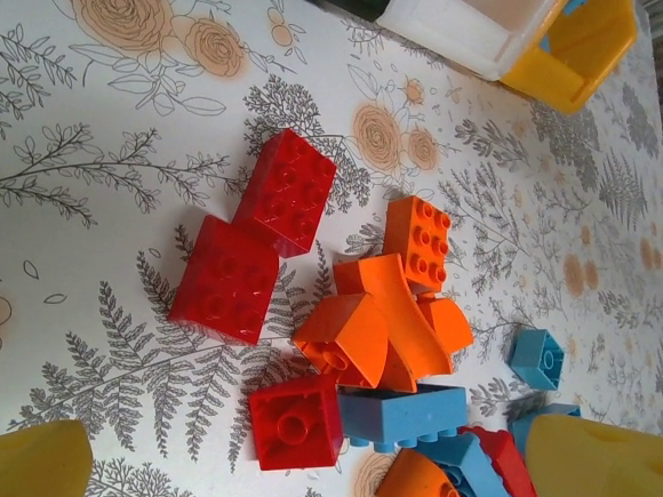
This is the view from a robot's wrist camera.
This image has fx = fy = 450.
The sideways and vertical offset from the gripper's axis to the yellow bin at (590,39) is 23.2 cm to the right and 8.8 cm up.
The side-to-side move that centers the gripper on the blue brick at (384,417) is 3.5 cm to the right.
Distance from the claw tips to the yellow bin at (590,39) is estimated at 42.0 cm.
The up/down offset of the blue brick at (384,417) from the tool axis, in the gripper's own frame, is 7.0 cm down.
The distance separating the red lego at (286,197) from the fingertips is 12.0 cm.
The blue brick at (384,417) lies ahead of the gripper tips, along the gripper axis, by 7.9 cm.
